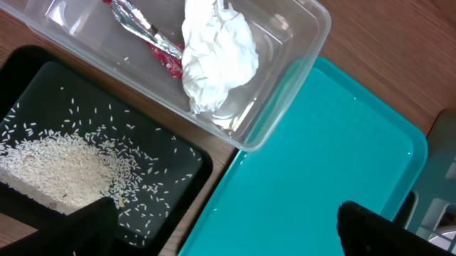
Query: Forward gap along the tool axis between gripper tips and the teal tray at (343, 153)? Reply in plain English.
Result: 26.2 cm from the fingertips.
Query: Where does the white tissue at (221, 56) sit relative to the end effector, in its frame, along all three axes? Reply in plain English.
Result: Shift 1.0 cm to the left, 2.6 cm up and 23.4 cm forward.
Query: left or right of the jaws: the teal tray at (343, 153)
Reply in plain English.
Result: I'm going with right.
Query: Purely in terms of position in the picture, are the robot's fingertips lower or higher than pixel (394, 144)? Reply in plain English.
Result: In the picture, the robot's fingertips appear lower than pixel (394, 144).
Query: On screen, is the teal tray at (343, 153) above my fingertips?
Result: Yes.
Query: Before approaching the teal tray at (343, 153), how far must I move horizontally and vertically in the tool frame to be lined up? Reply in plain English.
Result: To center the teal tray at (343, 153) on the tool axis, the gripper moves 19.3 cm to the right and 13.8 cm down.
